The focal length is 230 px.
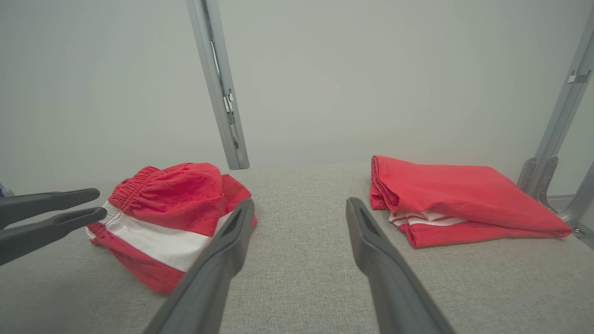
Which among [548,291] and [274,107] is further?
[274,107]

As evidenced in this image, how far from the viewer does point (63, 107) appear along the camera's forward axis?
0.699 metres

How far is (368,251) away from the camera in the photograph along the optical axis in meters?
0.078

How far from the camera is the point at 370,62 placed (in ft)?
2.030

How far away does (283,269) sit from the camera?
23.2cm

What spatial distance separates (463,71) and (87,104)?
3.676ft

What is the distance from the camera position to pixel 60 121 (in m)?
0.721

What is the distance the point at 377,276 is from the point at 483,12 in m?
0.798

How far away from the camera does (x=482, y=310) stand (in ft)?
0.610

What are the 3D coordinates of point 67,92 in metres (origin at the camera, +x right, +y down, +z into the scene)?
(-0.710, -0.290, 0.676)

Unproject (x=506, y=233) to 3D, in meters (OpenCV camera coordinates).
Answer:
(0.236, 0.053, 0.249)

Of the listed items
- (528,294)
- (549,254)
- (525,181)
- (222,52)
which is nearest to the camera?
(528,294)

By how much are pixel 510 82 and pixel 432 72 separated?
22.9 cm

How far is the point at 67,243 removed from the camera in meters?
0.293

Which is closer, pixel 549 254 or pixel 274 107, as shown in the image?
pixel 549 254

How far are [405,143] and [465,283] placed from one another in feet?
1.950

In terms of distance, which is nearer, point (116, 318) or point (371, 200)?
point (116, 318)

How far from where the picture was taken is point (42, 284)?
0.237 m

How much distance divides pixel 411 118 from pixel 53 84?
1.101 m

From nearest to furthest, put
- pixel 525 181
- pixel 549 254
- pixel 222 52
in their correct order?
pixel 549 254
pixel 222 52
pixel 525 181

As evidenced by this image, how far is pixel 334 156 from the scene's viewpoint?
75.9cm

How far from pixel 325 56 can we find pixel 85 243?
2.110 feet

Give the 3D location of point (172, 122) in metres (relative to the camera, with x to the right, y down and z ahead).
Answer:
(-0.389, -0.198, 0.715)
